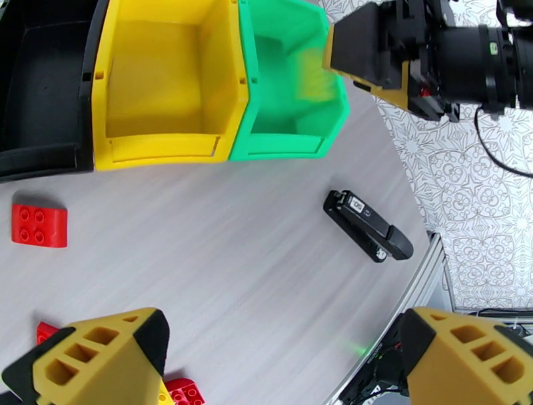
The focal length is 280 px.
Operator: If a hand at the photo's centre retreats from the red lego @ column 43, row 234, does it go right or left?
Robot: Right
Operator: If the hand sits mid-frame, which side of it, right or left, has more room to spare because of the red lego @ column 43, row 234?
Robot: Right
